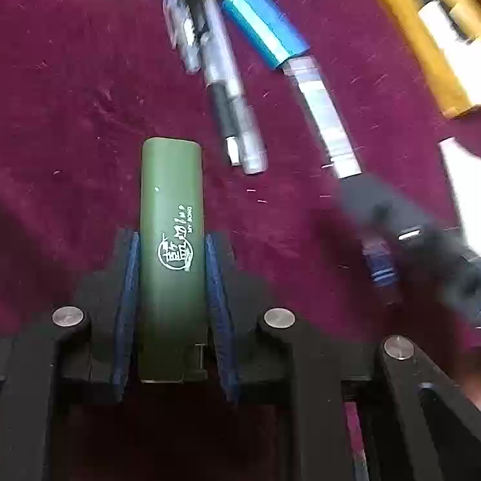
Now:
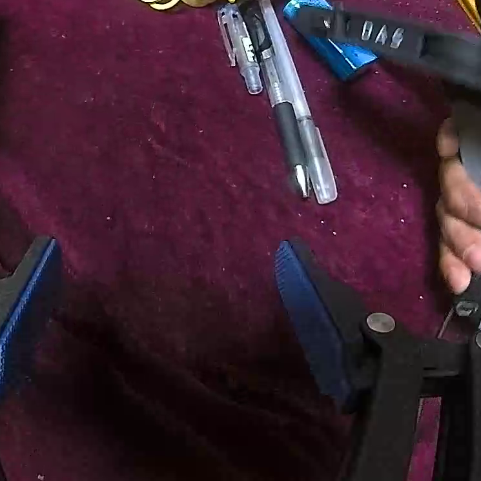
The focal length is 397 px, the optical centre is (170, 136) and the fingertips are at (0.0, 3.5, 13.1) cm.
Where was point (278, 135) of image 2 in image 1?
[213, 111]
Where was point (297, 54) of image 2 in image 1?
[235, 40]
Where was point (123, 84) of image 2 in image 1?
[74, 55]
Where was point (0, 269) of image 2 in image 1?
out of view
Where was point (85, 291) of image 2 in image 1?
[35, 241]
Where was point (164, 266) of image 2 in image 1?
[107, 223]
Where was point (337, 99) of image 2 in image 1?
[268, 82]
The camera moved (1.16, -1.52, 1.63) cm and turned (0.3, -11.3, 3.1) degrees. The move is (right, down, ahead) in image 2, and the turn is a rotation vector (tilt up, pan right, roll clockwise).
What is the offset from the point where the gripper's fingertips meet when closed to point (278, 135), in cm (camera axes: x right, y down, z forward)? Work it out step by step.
In image 1: (213, 111)
Lens distortion: small
Without the rotation = (213, 111) rotated by (-0.3, 11.3, -3.1) degrees = (294, 108)
Shift in y = 108 - 135 = -27 px
Pixels from centre = 108 - 136 = -28 px
Depth = (focal length * move down - pixels from centre * move ahead) / shift = (397 * (-1.52) - (-28) * 1.63) / (-27) = (-603.44 - (-45.64)) / (-27) = -557.8 / (-27) = 20.7 cm
Right of the camera: about 5.8 cm
Down from the camera: about -0.1 cm
From the fingertips = (right, down, depth) - fingertips = (5.8, -0.1, 20.7) - (0.0, 3.5, 13.1) = (5.8, -3.6, 7.6) cm
Between the fingers? no
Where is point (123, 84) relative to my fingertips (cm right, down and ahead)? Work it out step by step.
In image 1: (74, 55)
Lens distortion: too large to triangulate
Estimated depth: about 20.7 cm
Right of the camera = (x - centre x) * depth / focal length = (123 - 170) * 20.7 / 397 = -2.5 cm
Down from the camera = (y - centre y) * depth / focal length = (84 - 136) * 20.7 / 397 = -2.7 cm
From the fingertips = (right, down, depth) - fingertips = (-2.5, -2.7, 20.7) - (0.0, 3.5, 13.1) = (-2.5, -6.2, 7.6) cm
Between the fingers? no
